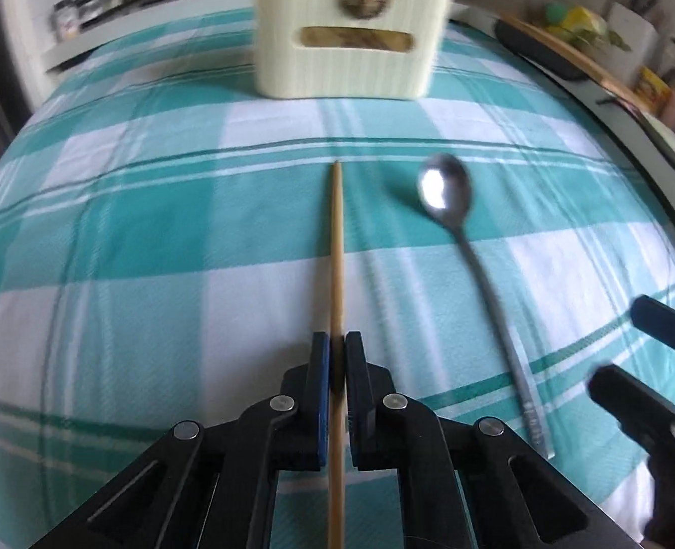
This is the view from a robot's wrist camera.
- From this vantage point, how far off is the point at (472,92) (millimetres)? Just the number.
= 284
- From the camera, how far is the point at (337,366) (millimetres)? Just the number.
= 114
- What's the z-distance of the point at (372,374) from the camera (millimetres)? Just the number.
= 96
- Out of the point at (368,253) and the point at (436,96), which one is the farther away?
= point at (436,96)
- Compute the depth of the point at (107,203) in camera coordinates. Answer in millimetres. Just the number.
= 161
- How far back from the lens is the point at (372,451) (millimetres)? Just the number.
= 64
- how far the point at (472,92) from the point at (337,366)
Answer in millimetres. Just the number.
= 332
